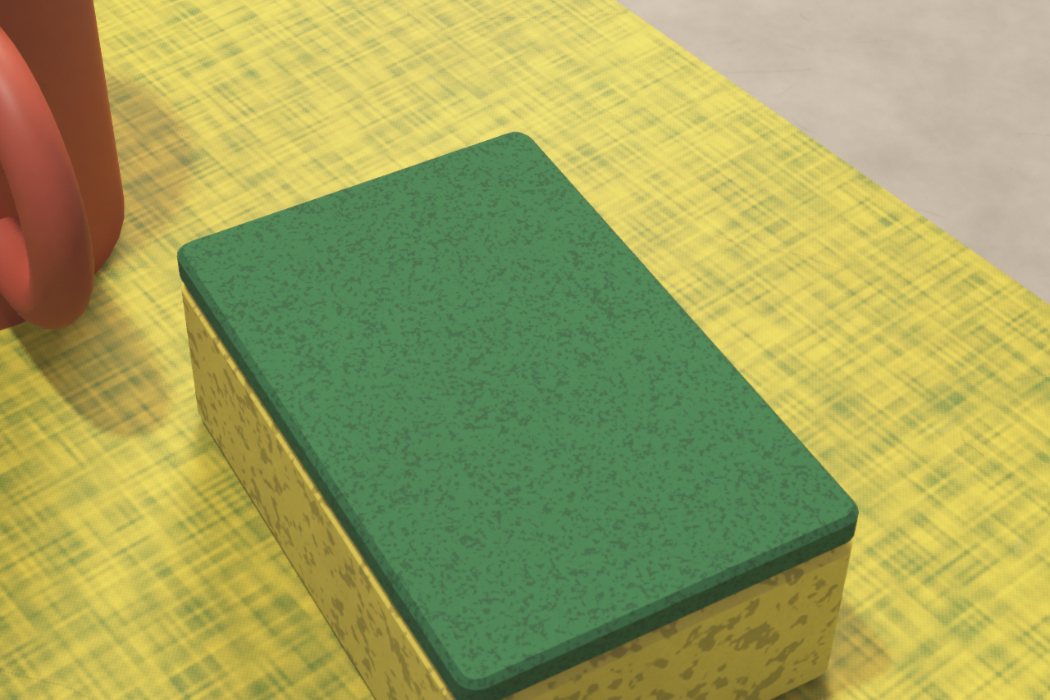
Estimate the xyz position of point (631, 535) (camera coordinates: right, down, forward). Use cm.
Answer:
(1.5, 2.6, 28.7)

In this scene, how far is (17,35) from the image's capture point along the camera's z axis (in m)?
0.333

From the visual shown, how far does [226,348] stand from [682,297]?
95mm

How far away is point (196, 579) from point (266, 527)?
15mm

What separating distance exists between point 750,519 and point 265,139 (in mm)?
158

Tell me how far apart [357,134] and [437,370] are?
0.112m

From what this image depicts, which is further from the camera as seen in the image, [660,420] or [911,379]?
[911,379]

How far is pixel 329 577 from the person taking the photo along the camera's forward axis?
31.0 cm

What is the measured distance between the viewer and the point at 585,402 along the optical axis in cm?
30.5

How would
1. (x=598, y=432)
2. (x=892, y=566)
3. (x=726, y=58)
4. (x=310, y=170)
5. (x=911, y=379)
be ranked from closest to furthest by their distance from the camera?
1. (x=598, y=432)
2. (x=892, y=566)
3. (x=911, y=379)
4. (x=310, y=170)
5. (x=726, y=58)

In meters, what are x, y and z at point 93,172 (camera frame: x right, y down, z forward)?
(-0.076, -0.031, 0.367)

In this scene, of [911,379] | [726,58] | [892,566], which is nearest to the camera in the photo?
[892,566]

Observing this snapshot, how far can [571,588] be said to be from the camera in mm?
280

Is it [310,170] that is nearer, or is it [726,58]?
[310,170]

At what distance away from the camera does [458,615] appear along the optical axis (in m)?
0.276

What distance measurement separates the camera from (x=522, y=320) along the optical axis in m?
0.317

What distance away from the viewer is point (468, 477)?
294mm

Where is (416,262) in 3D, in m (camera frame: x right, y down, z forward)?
(-0.017, -0.014, 0.326)

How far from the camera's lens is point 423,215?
334mm

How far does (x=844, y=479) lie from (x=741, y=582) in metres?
0.066

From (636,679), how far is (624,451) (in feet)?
0.108

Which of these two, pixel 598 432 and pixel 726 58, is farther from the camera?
pixel 726 58

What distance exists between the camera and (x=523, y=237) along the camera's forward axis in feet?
1.084
